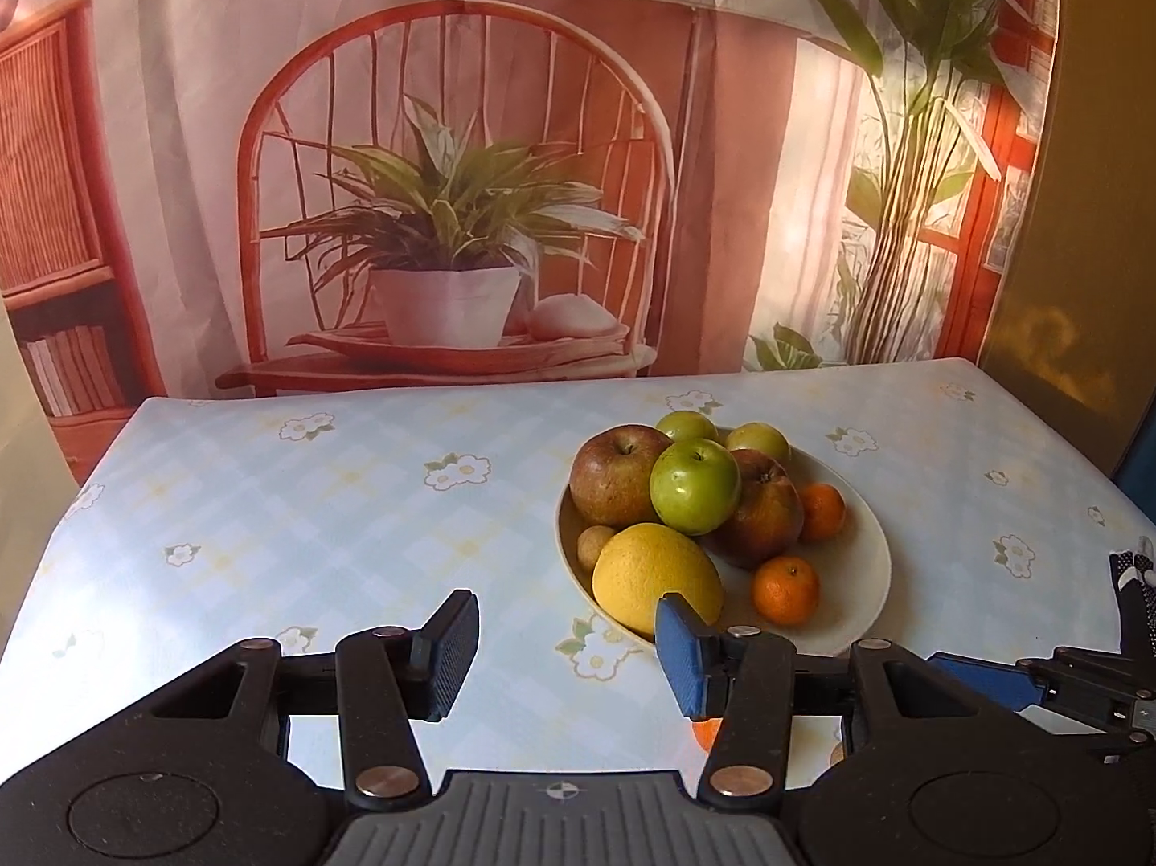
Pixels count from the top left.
> Provide the 3D position vector of the green apple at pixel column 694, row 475 in the camera's frame, axes x right, y down, z forward, in inches.
(2.4, 0.2, 10.9)
> Measured from the camera, what are the coordinates of the lemon along x right, y down, z forward? Please use inches.
(1.5, 1.8, 10.4)
